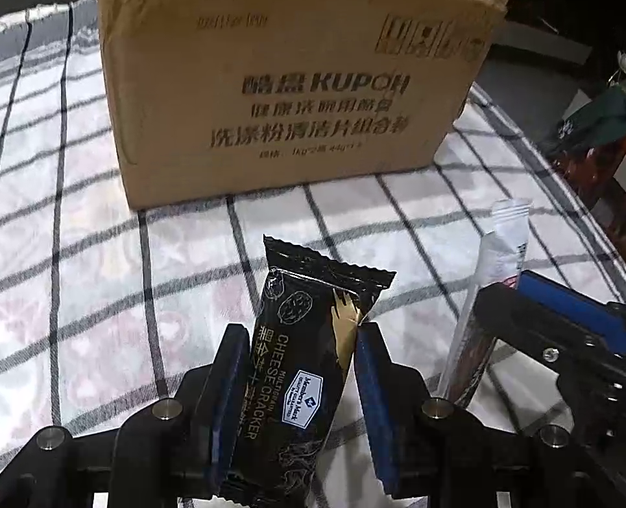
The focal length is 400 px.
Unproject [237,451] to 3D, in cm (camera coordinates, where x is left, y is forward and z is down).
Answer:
(2.4, 11.6, 6.4)

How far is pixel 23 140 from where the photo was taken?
0.818 feet

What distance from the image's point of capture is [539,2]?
7.014 ft

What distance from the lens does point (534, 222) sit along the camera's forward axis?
30.5cm

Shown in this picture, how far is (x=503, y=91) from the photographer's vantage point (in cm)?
207.8

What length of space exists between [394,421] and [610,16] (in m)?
4.084

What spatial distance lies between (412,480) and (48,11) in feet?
2.067

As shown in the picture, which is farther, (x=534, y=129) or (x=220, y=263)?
(x=534, y=129)

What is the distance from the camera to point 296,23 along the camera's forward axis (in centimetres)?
16.2

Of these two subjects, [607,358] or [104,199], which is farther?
[104,199]

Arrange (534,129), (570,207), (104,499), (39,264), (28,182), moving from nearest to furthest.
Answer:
(104,499)
(39,264)
(28,182)
(570,207)
(534,129)

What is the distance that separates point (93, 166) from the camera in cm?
24.8

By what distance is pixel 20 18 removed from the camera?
37.1 cm

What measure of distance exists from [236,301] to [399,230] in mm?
122

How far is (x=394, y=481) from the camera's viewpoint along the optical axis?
0.224 feet

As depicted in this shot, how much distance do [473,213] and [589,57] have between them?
3683mm

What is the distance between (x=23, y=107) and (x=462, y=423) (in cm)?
38.9

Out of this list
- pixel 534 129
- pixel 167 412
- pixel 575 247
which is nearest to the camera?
pixel 167 412

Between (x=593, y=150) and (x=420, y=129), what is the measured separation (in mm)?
366

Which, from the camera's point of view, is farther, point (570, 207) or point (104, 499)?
point (570, 207)

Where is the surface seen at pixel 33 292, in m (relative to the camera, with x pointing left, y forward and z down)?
(0.160, 0.188, 0.024)

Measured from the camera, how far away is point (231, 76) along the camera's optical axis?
0.575 ft

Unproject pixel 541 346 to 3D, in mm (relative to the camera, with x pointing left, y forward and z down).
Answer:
(-71, 107, 29)
